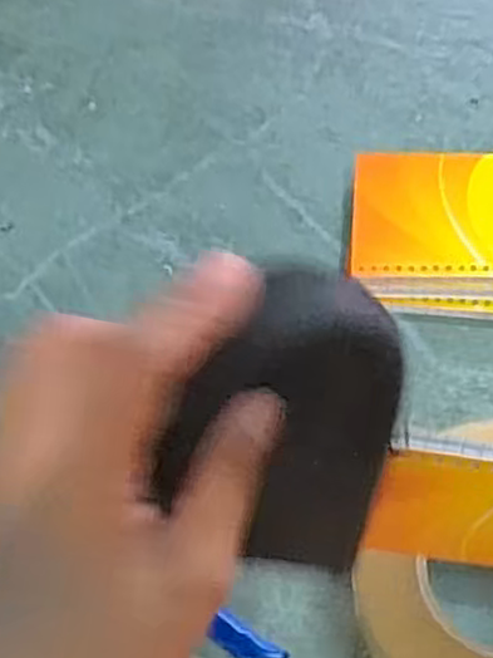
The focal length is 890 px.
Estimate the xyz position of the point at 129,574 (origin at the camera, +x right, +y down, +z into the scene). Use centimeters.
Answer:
(-2.8, 6.0, 21.5)

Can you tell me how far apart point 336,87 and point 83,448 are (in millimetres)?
397

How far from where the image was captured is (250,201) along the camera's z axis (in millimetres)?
527

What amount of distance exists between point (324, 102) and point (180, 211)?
0.112m

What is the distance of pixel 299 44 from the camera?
0.588 meters

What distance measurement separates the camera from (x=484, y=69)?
1.839ft

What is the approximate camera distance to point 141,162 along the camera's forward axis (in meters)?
0.550

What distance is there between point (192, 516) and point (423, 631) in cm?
16.1

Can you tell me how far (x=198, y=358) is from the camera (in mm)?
222

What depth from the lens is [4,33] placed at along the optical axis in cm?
62.1

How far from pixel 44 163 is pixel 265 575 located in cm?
28.3

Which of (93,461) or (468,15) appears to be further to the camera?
(468,15)

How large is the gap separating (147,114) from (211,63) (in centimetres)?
5.5

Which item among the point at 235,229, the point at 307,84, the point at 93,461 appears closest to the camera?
the point at 93,461

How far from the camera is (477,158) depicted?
50.1cm

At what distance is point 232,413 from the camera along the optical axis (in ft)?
0.809

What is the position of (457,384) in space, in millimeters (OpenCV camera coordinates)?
(107, 28, 446)

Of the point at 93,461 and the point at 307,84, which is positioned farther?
the point at 307,84

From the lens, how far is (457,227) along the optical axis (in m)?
0.474

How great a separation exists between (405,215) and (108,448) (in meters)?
0.304

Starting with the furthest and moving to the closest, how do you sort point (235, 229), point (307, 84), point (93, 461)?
point (307, 84)
point (235, 229)
point (93, 461)

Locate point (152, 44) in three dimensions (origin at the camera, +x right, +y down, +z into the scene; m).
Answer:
(-0.055, -0.171, 0.604)

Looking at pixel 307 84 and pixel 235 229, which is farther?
pixel 307 84
